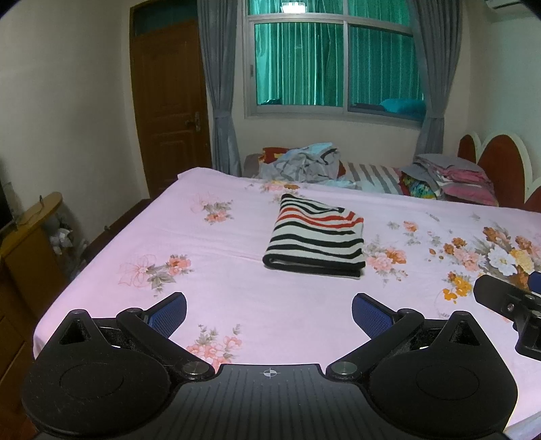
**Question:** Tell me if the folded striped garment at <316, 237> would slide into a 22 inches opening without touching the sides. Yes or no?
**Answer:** yes

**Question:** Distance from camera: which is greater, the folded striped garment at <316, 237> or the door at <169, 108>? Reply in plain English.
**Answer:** The door is farther.

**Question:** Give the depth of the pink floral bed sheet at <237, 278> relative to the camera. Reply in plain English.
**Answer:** Around 21.7 inches.

